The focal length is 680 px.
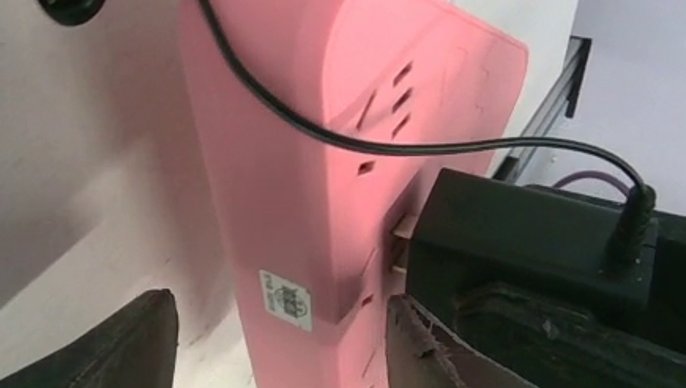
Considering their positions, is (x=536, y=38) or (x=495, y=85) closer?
(x=495, y=85)

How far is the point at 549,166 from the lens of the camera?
2.609ft

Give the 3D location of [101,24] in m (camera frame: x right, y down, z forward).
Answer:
(-0.051, -0.036, 0.143)

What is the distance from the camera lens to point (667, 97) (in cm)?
70.1

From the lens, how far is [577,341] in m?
0.139

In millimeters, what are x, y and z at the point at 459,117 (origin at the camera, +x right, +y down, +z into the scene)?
(29, -19, 176)

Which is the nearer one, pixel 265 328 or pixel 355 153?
pixel 355 153

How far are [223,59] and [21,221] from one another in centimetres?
6.0

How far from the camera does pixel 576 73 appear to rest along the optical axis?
732 millimetres

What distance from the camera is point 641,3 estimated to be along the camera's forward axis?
66.6 centimetres

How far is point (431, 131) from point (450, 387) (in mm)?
83

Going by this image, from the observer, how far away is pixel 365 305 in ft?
0.526

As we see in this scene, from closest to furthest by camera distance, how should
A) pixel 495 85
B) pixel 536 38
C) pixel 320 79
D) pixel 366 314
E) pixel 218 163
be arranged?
pixel 320 79
pixel 218 163
pixel 366 314
pixel 495 85
pixel 536 38

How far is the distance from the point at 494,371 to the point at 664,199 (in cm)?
74.1

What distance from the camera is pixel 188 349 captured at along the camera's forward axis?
0.715 ft

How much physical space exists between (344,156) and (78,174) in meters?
0.064

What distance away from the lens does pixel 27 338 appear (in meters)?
0.152

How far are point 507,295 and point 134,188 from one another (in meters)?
0.093

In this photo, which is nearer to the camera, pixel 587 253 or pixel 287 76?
pixel 287 76

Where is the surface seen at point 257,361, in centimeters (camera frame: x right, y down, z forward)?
(-2.3, 4.4, 17.7)

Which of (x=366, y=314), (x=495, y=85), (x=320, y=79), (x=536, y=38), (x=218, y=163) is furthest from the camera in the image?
(x=536, y=38)

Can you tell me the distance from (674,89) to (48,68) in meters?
0.682

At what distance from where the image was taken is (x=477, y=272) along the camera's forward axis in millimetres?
150
